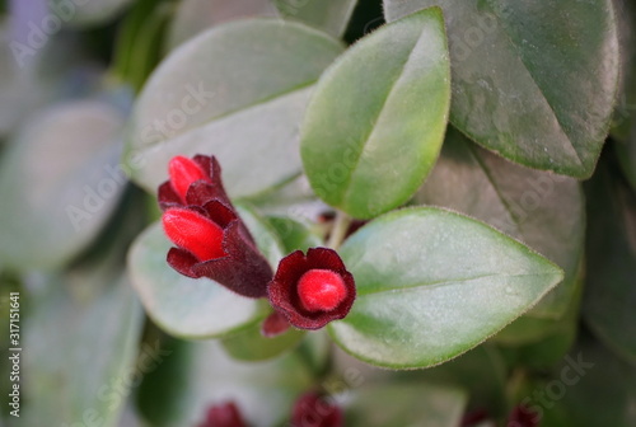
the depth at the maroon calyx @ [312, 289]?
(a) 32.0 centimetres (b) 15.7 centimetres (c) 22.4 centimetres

(b) 15.7 centimetres

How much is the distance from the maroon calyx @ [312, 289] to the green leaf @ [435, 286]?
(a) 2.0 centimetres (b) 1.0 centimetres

(a) 2.0 centimetres

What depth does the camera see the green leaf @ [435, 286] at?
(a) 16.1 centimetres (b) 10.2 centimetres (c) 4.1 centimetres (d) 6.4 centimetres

(a) 16.1 centimetres

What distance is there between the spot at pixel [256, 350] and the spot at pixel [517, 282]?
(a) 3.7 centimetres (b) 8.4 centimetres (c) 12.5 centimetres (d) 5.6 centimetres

(b) 8.4 centimetres

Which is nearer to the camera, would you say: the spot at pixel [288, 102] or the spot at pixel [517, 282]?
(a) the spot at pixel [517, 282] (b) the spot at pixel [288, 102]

(a) the spot at pixel [517, 282]

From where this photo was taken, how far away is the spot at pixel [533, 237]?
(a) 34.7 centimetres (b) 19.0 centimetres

(b) 19.0 centimetres

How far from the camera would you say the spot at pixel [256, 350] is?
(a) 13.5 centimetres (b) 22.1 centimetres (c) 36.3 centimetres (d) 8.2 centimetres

(b) 22.1 centimetres

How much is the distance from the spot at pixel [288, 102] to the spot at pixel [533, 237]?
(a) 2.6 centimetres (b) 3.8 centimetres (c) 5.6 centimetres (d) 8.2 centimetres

(c) 5.6 centimetres

